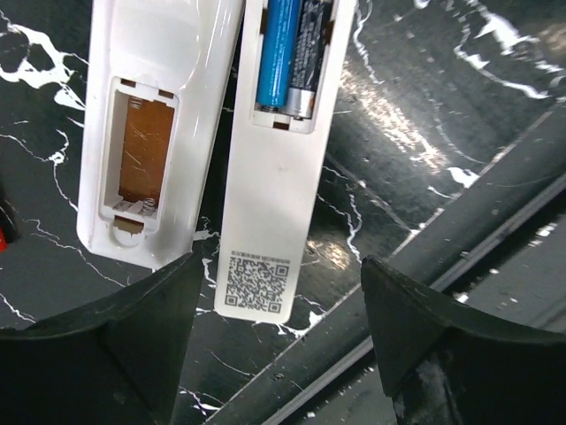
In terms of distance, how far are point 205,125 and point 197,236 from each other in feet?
0.19

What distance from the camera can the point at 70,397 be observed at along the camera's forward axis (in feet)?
0.20

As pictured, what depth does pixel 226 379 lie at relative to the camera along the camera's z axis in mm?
201

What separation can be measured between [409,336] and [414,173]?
8.2 cm

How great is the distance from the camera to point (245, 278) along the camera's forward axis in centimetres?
14.9

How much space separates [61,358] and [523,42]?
0.17 meters

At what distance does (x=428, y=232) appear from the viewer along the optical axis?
0.17 metres

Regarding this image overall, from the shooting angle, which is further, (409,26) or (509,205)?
(509,205)

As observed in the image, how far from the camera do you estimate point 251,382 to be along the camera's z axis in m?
0.20

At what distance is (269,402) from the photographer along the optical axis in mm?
212

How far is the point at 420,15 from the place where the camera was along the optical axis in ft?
0.42

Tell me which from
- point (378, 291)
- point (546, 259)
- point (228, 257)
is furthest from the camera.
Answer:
point (546, 259)

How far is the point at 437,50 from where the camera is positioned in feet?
0.44

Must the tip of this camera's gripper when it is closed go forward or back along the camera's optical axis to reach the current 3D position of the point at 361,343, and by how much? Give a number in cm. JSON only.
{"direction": "forward", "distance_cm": 4.5}

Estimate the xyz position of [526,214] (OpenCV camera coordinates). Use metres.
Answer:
(0.117, -0.001, 0.165)

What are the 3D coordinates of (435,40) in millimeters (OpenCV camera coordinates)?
(58, -68, 132)

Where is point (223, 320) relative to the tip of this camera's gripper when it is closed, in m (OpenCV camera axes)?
(-0.031, 0.037, 0.035)

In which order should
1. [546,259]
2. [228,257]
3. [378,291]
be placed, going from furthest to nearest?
[546,259] → [228,257] → [378,291]

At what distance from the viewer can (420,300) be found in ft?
0.30

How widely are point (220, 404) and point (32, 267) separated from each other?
0.13 metres

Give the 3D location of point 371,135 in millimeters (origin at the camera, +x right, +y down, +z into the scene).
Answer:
(37, -34, 146)

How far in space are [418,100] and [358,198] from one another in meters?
0.05

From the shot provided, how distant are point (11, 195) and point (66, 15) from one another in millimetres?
85

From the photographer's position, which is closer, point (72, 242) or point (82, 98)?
point (82, 98)

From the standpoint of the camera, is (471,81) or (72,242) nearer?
(471,81)

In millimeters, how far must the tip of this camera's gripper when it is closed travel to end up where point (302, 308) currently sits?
44

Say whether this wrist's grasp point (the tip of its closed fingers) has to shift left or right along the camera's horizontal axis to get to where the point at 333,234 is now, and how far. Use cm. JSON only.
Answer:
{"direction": "right", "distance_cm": 2.5}
